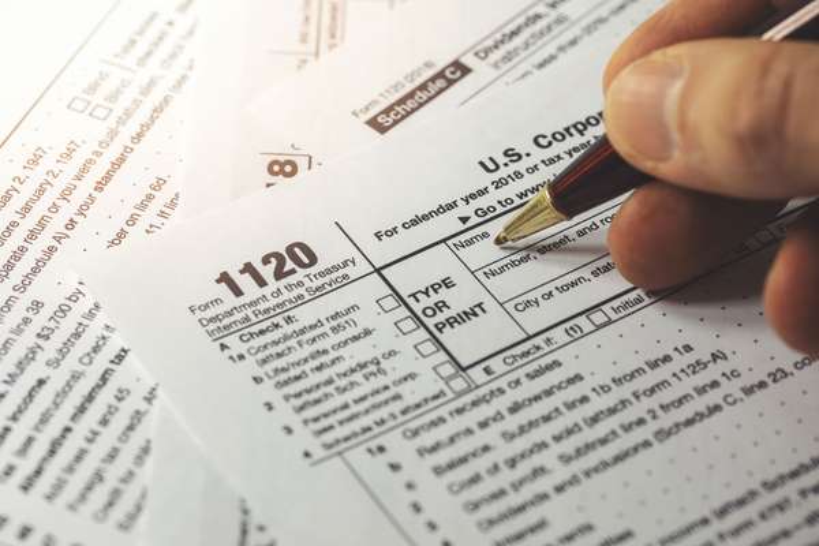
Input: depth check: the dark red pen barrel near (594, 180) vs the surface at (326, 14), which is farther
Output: The surface at (326, 14) lies farther out.
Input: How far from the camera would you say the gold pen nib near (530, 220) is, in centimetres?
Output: The camera is 23.4 cm from the gold pen nib near (530, 220).
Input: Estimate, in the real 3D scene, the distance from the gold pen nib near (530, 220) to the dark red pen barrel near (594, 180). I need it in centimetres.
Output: They're about 1.4 cm apart.
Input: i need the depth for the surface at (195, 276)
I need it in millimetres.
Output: Depth: 236 mm.
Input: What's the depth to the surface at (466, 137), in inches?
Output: Its depth is about 10.1 in.
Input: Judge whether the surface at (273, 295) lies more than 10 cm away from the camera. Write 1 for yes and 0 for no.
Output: 1
